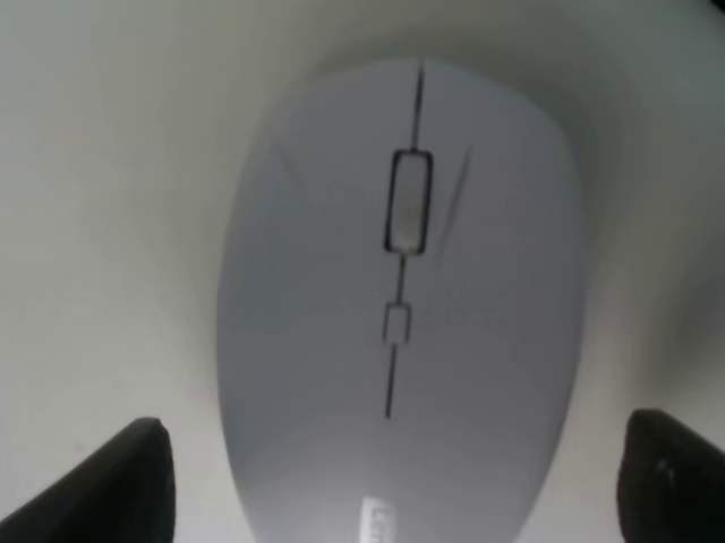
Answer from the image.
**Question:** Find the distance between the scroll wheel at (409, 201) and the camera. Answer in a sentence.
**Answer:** The camera is separated from the scroll wheel at (409, 201) by 4.4 inches.

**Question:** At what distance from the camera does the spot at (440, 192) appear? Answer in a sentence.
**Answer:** The camera is separated from the spot at (440, 192) by 4.4 inches.

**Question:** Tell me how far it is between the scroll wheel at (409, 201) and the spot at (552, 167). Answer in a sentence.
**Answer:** The spot at (552, 167) lies at a distance from the scroll wheel at (409, 201) of about 1.0 inches.

